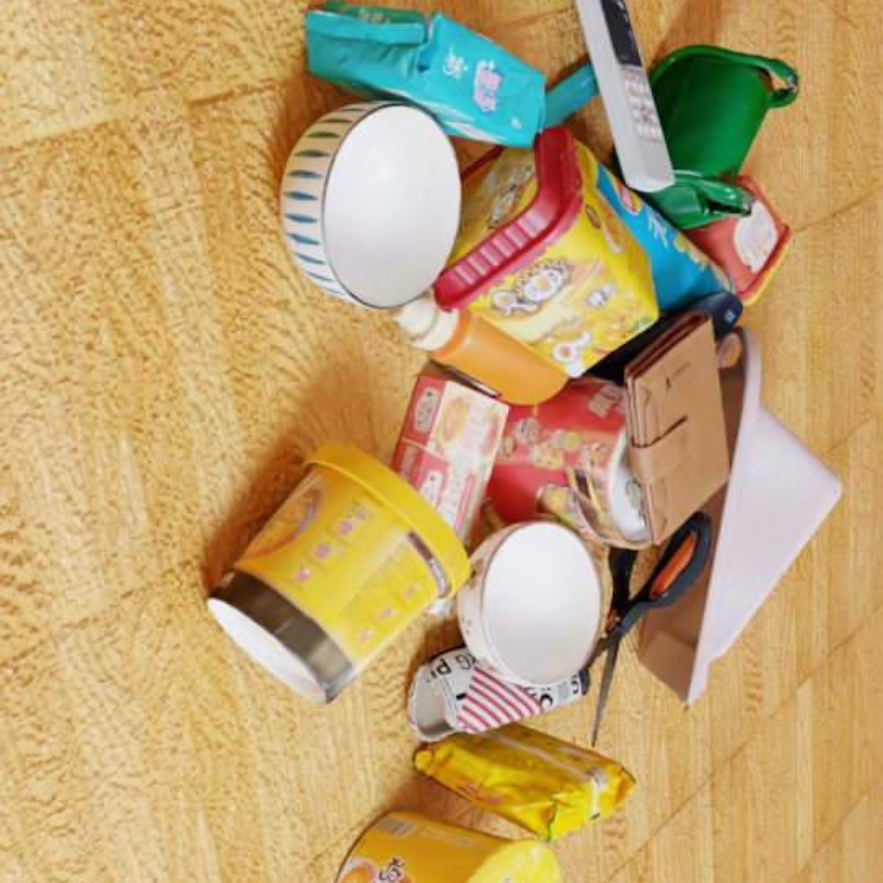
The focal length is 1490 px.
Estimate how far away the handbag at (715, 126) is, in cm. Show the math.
Edge pixels: (702, 44), (702, 226)
Real size ~ 13.5 cm
Size in pixels = 226 - 44 = 182 px
Distance = focal length * real size / size in pixels = 1490 * 13.5 / 182 = 110.5 cm
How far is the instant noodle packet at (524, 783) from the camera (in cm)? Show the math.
Edge pixels: (415, 755), (634, 784)
Real size ~ 15.8 cm
Size in pixels = sqrt((634 - 415)**2 + (784 - 755)**2) = 221 px
Distance = focal length * real size / size in pixels = 1490 * 15.8 / 221 = 106.5 cm
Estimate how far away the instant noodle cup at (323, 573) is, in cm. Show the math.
Edge pixels: (251, 658), (417, 492)
Real size ~ 13.8 cm
Size in pixels = sqrt((417 - 251)**2 + (658 - 492)**2) = 235 px
Distance = focal length * real size / size in pixels = 1490 * 13.8 / 235 = 87.5 cm
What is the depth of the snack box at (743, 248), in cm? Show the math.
Edge pixels: (684, 229), (750, 306)
Real size ~ 8.2 cm
Size in pixels = sqrt((750 - 684)**2 + (306 - 229)**2) = 101 px
Distance = focal length * real size / size in pixels = 1490 * 8.2 / 101 = 121.0 cm
